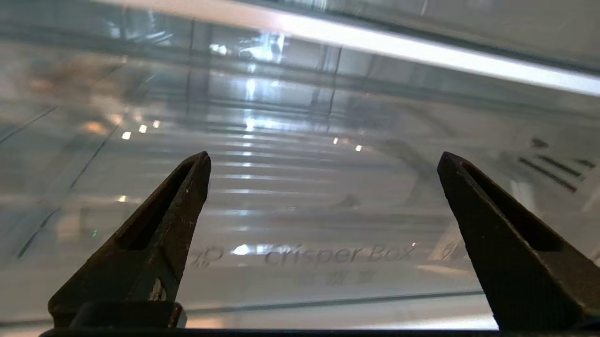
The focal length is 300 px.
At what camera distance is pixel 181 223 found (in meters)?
0.089

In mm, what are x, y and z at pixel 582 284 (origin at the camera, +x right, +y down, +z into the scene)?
(61, 25, 64)

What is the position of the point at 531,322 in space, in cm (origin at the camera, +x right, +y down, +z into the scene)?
(5.5, 3.7, 7.2)

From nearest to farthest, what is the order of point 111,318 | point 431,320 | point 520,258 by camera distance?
1. point 111,318
2. point 520,258
3. point 431,320

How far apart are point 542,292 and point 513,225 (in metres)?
0.021

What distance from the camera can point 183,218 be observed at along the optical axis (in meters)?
0.092

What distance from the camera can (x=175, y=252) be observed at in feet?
0.276

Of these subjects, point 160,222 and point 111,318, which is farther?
point 160,222

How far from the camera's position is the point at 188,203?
0.095m

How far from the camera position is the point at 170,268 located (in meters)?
0.080

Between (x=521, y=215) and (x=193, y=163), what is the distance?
0.344 feet

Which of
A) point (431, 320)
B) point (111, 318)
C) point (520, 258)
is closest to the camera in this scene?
point (111, 318)

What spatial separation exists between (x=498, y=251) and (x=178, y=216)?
0.091 meters

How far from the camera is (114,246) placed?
0.073 m

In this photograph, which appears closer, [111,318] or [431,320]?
[111,318]

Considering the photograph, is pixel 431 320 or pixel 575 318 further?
pixel 431 320

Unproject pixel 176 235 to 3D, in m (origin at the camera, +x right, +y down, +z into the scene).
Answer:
(-0.035, 0.019, 0.085)

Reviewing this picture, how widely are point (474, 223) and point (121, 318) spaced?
0.098 metres

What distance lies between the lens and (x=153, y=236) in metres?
0.077

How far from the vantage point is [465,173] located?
0.105 m

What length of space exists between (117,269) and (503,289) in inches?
3.82

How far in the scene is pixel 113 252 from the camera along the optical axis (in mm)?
71
